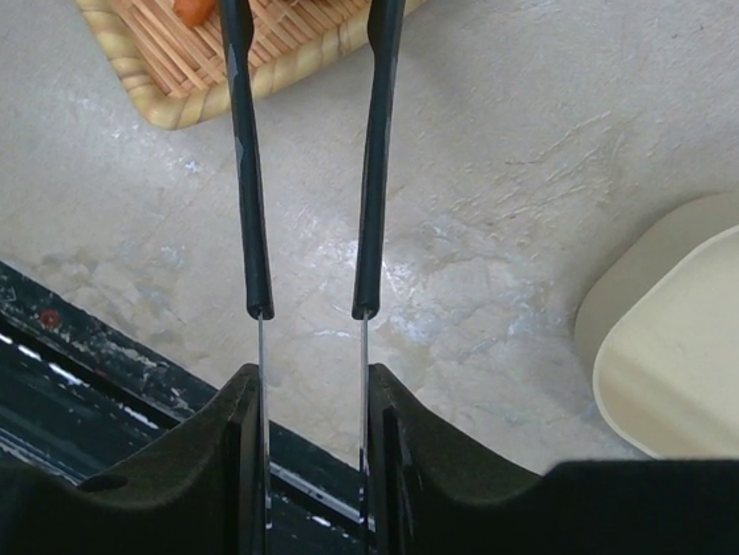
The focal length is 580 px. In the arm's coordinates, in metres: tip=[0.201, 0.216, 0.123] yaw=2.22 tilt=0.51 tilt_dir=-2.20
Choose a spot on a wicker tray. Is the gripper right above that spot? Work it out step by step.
Wicker tray: at (165, 55)
Going straight down, the gripper lands at: (359, 261)
Error right in the picture ~ -0.067 m
Error up in the picture ~ 0.084 m
Picture right, in the arm's axes = (cos(yaw), sin(yaw)) = (cos(2.22), sin(2.22)) = (-0.605, 0.797)
Picture up, in the arm's axes = (-sin(yaw), cos(yaw)) = (-0.797, -0.605)
Move = error right * picture right + error up * picture up = -0.067 * (-0.605, 0.797) + 0.084 * (-0.797, -0.605) = (-0.026, -0.104) m
Goal = tip + move = (0.201, 0.216) + (-0.026, -0.104) = (0.175, 0.112) m
Distance to move = sqrt((-0.026)**2 + (-0.104)**2) = 0.107 m
Lined up (within 0.02 m)? 0.107 >= 0.02, so no
